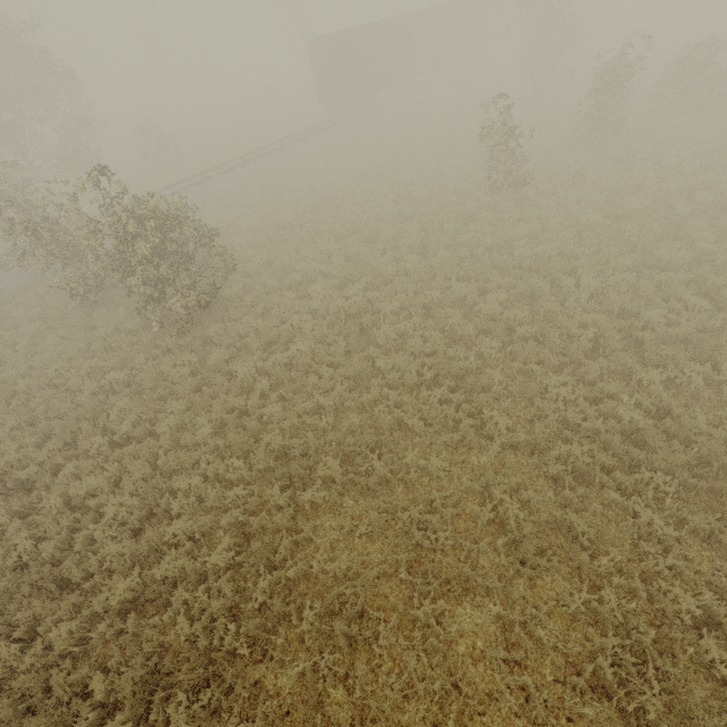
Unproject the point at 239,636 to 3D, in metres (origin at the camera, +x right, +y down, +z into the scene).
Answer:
(-2.01, 4.42, 5.88)

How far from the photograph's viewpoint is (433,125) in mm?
25047

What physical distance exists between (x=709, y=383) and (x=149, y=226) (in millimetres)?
13829

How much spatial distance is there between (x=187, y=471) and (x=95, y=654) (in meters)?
3.29

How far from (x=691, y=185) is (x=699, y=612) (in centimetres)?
1488

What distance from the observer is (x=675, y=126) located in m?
17.5

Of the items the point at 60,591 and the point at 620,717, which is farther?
the point at 60,591

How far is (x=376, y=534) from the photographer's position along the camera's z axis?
668 cm

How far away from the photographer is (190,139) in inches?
1319

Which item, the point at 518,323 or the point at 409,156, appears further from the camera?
the point at 409,156

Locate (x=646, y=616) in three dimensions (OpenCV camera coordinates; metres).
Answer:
(4.13, 3.68, 5.29)

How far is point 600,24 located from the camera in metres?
34.7

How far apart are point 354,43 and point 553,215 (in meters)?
21.3

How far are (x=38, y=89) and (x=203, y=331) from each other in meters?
22.7

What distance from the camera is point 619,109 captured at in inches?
648

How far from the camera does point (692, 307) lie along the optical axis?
902 cm

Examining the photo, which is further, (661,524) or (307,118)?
(307,118)

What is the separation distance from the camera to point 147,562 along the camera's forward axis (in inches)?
274

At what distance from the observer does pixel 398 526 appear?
6.20 metres

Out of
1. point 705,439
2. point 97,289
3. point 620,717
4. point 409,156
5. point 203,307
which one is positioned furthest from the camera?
point 409,156

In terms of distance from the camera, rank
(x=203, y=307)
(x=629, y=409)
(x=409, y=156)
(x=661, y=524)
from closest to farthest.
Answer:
(x=661, y=524) < (x=629, y=409) < (x=203, y=307) < (x=409, y=156)

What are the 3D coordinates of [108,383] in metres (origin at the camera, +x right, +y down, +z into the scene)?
(-7.25, 0.57, 10.34)
